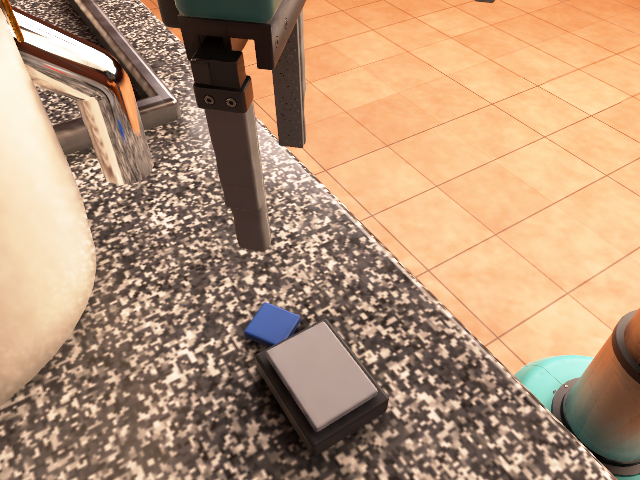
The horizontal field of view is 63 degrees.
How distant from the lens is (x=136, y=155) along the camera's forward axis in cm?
49.6

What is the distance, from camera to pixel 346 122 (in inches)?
94.48

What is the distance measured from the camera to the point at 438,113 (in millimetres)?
2457

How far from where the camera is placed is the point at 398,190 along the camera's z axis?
207.0 centimetres

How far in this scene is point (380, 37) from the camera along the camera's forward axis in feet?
9.858

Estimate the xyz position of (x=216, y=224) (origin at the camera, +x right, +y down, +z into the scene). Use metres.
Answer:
(-0.110, -0.017, 0.558)

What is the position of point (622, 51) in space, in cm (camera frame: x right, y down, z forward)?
(167.9, -104.6, 290.5)

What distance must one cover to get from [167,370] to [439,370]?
22.7 centimetres

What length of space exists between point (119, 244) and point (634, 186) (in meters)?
2.152

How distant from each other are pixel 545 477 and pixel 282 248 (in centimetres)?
30.2

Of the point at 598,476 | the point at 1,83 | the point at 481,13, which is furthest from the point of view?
the point at 481,13

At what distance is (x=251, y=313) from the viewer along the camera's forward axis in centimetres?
47.8

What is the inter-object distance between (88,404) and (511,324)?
1449 millimetres

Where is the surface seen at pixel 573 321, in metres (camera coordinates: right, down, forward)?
(0.794, 0.255, 1.639)

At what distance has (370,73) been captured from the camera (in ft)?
8.908

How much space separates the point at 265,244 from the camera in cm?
29.1

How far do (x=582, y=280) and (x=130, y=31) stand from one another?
5.126ft

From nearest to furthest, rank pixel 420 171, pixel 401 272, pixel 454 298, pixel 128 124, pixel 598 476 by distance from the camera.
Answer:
pixel 598 476 → pixel 128 124 → pixel 401 272 → pixel 454 298 → pixel 420 171

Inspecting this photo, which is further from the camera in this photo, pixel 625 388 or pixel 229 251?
pixel 625 388

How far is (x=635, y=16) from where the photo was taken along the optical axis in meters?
3.228

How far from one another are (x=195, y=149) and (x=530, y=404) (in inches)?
18.37

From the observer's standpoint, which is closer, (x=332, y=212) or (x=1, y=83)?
(x=1, y=83)

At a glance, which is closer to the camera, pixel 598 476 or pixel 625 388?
pixel 598 476
